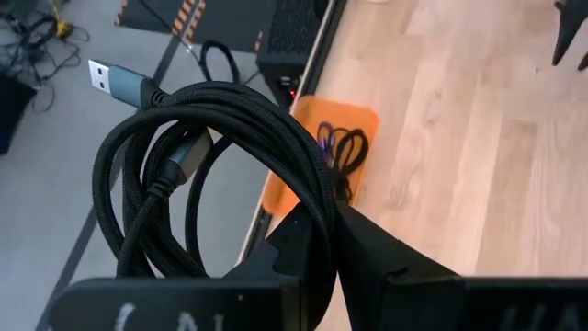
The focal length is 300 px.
Estimate how much forward motion is left before the fingertips draw level with the orange bin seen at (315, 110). Answer in a sentence. -> The fingertips would draw level with the orange bin after a forward move of 38.2 cm.
